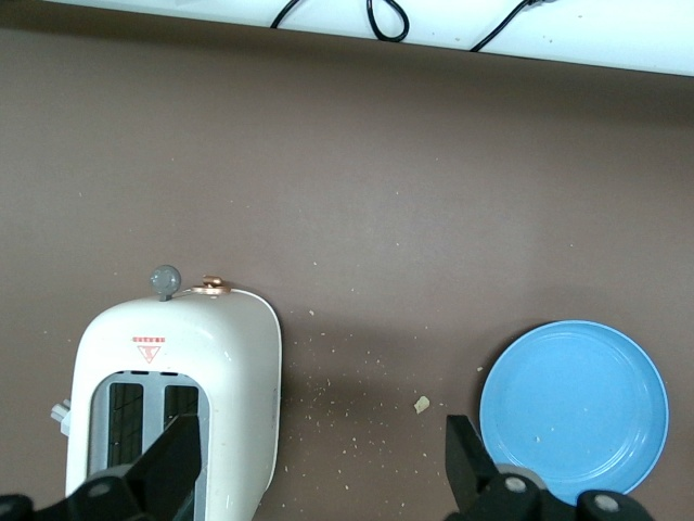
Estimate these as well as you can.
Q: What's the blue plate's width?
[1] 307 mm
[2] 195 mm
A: [2]
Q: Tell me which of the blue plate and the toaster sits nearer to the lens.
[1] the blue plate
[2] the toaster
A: [2]
